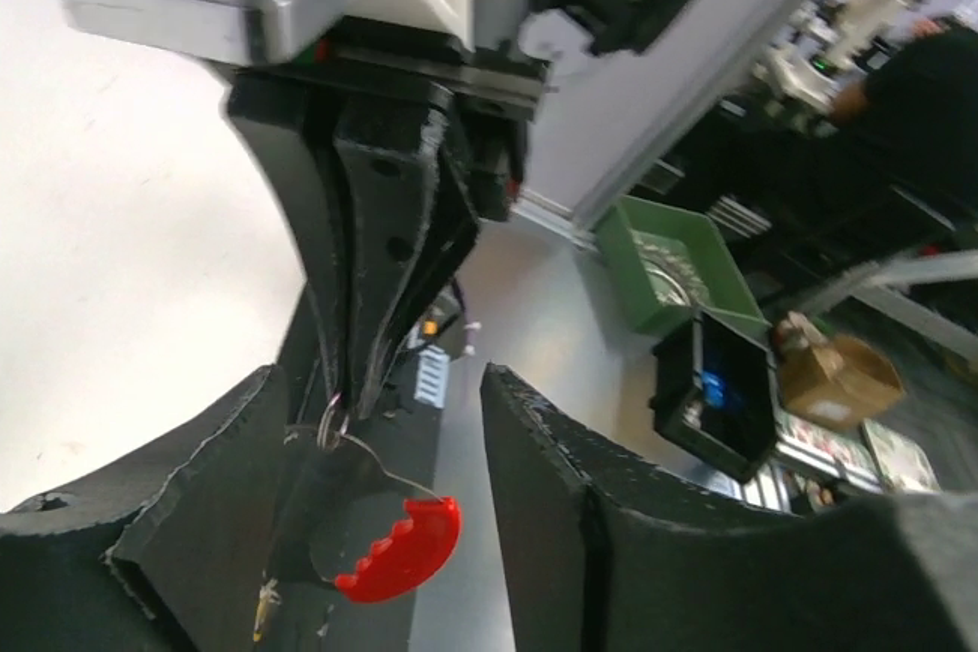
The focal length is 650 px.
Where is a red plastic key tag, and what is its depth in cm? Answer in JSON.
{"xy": [406, 558], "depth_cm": 25.0}
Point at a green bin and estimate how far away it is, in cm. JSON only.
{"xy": [670, 265], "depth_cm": 94.5}
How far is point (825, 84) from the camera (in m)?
1.765
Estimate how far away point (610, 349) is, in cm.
79.3
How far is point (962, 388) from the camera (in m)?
3.226
